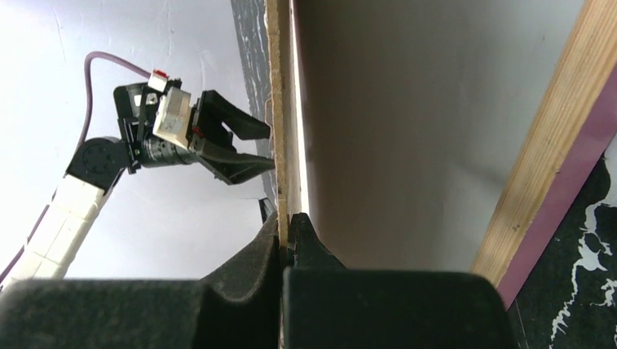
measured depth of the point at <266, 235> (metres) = 0.11
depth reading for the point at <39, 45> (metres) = 0.65
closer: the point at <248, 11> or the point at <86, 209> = point at <86, 209>
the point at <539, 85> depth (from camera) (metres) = 0.14
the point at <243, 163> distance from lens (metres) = 0.48
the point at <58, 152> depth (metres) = 0.71
